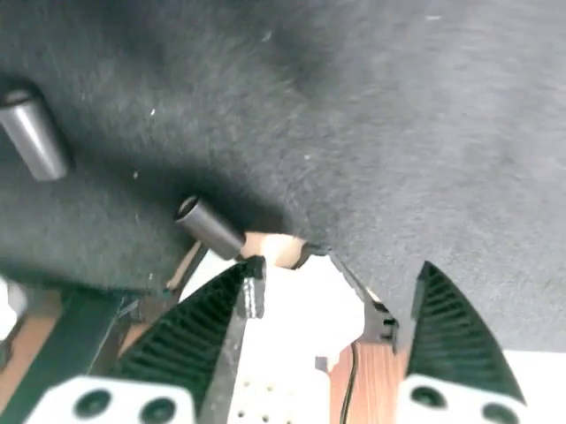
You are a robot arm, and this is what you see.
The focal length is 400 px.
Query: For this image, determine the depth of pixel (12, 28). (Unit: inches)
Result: 5.8 inches
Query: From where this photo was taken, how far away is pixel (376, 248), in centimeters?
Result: 20.9 centimeters
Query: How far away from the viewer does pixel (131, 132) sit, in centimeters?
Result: 17.4 centimeters
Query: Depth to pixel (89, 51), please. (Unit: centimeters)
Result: 15.2 centimeters
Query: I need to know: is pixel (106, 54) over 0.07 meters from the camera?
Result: yes
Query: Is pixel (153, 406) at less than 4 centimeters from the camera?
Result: no
